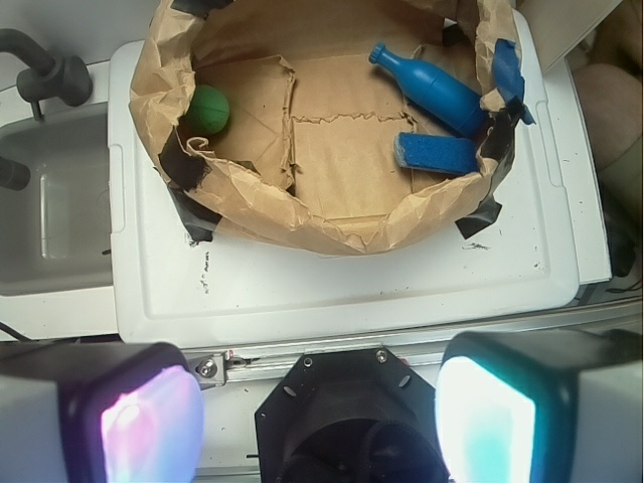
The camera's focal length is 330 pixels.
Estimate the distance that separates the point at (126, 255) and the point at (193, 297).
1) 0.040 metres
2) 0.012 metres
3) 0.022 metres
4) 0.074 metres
4)
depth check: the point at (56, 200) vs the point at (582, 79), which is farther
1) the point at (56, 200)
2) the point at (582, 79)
1)
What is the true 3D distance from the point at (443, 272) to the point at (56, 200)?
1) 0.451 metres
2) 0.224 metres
1)
